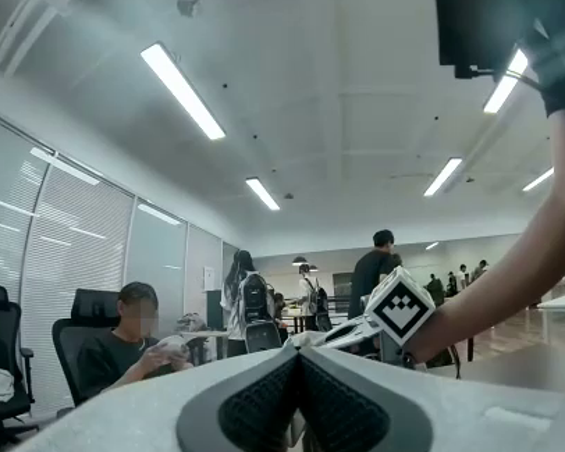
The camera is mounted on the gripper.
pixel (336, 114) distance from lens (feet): 10
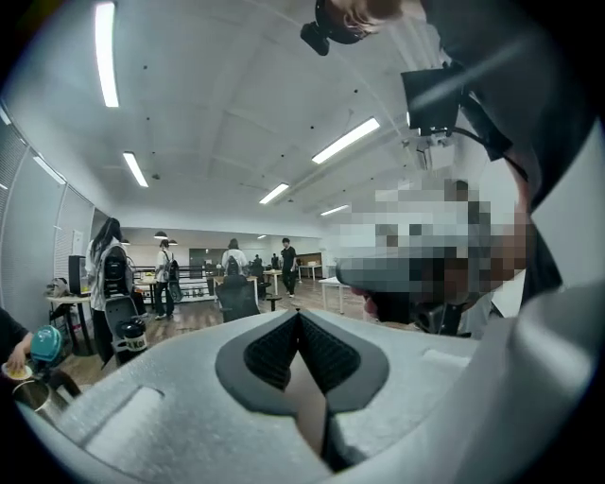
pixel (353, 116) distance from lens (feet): 7
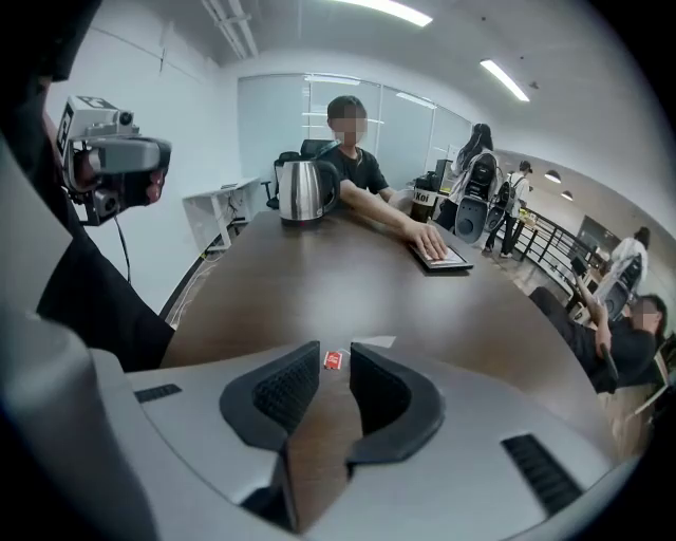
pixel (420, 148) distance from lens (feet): 8
